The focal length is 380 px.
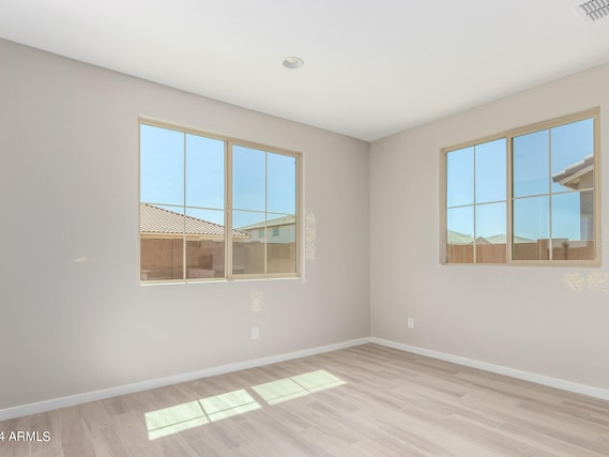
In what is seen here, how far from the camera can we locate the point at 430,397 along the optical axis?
3065mm

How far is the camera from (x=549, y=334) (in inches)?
130

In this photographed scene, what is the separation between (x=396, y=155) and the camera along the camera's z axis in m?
4.86

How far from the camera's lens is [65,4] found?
2.45 metres

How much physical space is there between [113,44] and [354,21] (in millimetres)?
1781

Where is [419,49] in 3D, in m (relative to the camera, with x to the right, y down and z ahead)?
(0.87, -1.36, 2.88)

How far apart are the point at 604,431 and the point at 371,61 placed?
3084 millimetres

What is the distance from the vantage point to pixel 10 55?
2875 mm

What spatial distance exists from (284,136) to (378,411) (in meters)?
3.00

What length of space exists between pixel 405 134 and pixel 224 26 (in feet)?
9.14

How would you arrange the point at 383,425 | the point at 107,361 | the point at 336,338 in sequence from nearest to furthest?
the point at 383,425
the point at 107,361
the point at 336,338

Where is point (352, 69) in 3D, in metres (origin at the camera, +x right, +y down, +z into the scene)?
(0.41, -1.34, 3.20)

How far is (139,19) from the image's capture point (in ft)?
8.48

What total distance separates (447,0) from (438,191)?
2320 millimetres

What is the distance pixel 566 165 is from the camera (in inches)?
131

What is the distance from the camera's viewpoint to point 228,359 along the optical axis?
3.84 m

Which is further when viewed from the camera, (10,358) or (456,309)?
(456,309)

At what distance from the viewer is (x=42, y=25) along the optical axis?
2670 millimetres

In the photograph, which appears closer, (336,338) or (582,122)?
(582,122)

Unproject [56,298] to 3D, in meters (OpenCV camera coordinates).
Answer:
(-1.88, 0.53, 2.97)

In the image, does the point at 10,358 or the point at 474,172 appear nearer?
the point at 10,358

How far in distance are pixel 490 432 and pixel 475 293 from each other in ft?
5.58

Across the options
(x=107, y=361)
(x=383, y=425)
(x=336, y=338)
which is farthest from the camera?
(x=336, y=338)
